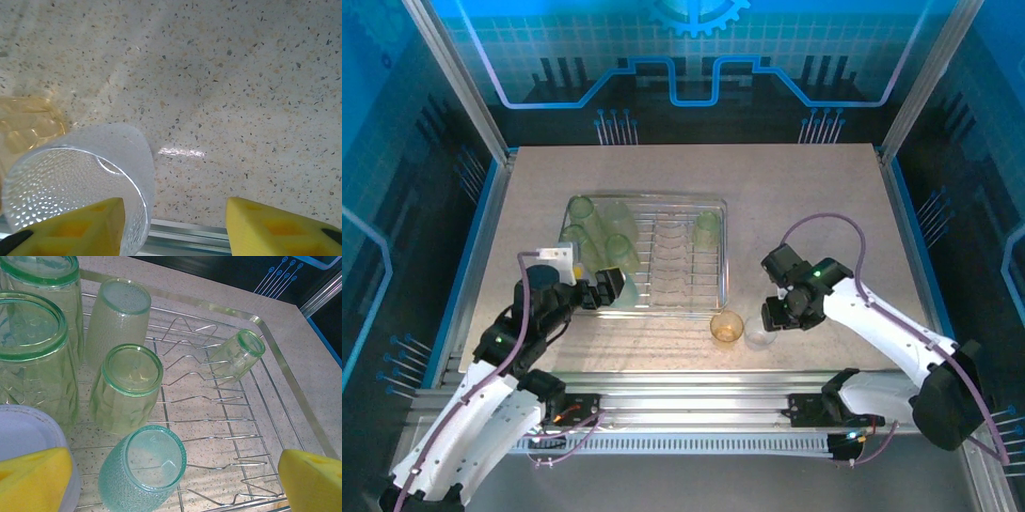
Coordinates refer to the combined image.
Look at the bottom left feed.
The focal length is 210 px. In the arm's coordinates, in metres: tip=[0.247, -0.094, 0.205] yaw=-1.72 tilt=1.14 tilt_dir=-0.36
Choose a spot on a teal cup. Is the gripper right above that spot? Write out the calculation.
Teal cup: pixel (141, 472)
Going straight down, the gripper lands at: (133, 485)
Gap right in the picture ≈ 0.005 m
Gap up in the picture ≈ 0.009 m
Picture right, in the arm's axes = (cos(yaw), sin(yaw)) = (cos(-1.72), sin(-1.72)) = (-0.149, -0.989)
Picture up, in the arm's axes = (-sin(yaw), cos(yaw)) = (0.989, -0.149)
Move = gap right × picture right + gap up × picture up = 0.005 × (-0.149, -0.989) + 0.009 × (0.989, -0.149) = (0.008, -0.006) m
New position = tip + move = (0.247, -0.094) + (0.008, -0.006) = (0.255, -0.100) m
Distance to move = √(0.008² + (-0.006)²) = 0.010 m
Lined up (within 0.02 m)? 0.010 < 0.02, so yes
